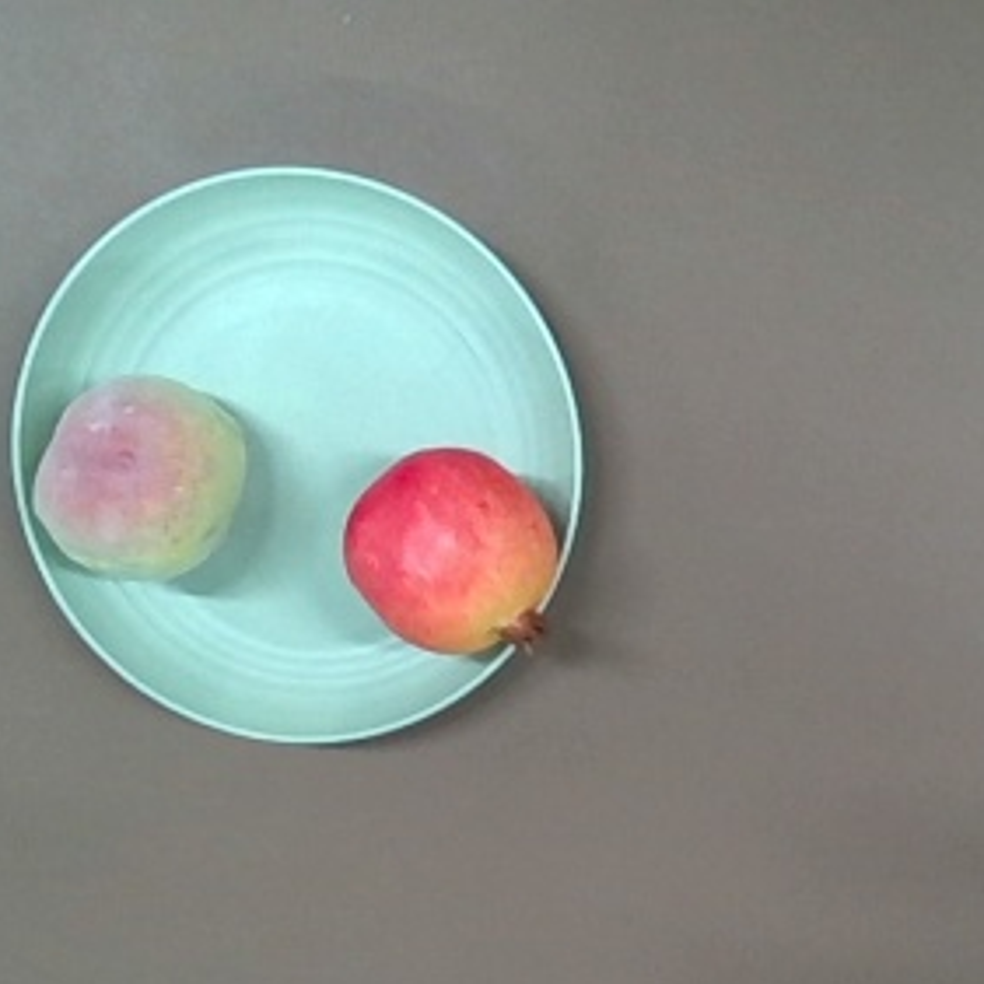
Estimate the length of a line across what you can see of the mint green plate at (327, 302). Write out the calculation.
True size ≈ 22.7 cm
Edges: (154, 699), (431, 208)
Apparent size = √((431 − 154)² + (699 − 208)²) = 564 px
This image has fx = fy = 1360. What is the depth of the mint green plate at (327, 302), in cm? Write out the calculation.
Depth = focal length × true size / apparent size = 1360 × 22.7 / 564 = 54.7 cm
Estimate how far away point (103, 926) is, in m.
0.59
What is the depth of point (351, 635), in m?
0.57
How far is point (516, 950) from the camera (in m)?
0.59
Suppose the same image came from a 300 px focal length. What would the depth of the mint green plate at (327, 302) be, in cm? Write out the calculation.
Depth = focal length × true size / apparent size = 300 × 22.7 / 564 = 12.1 cm
